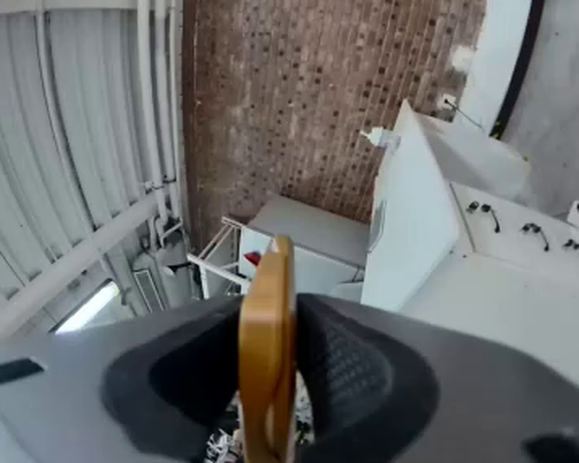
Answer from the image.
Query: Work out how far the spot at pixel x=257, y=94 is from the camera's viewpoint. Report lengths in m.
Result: 1.74 m
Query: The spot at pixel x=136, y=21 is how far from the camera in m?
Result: 1.38 m
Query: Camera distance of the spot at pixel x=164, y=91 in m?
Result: 1.68 m
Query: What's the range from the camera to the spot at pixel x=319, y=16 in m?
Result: 1.25 m
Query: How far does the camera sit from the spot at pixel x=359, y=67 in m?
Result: 1.40 m
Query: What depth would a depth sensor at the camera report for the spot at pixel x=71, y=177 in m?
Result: 1.59 m
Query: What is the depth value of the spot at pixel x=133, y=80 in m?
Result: 1.74 m
